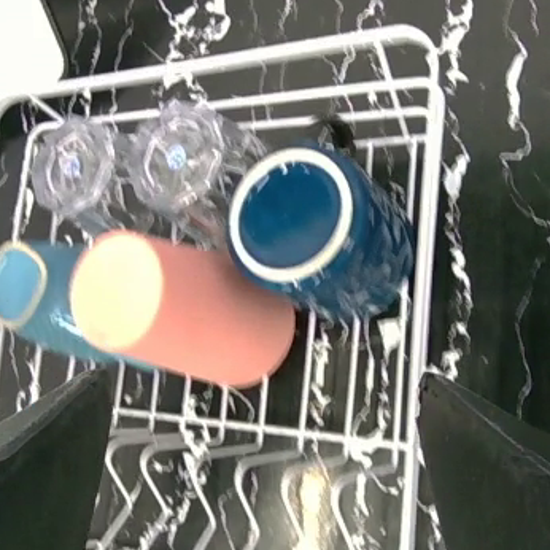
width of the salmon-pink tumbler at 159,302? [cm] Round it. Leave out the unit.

7

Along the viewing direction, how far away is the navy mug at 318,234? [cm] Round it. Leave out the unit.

32

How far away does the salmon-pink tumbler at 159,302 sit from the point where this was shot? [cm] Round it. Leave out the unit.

30

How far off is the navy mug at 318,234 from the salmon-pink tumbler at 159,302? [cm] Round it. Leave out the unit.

9

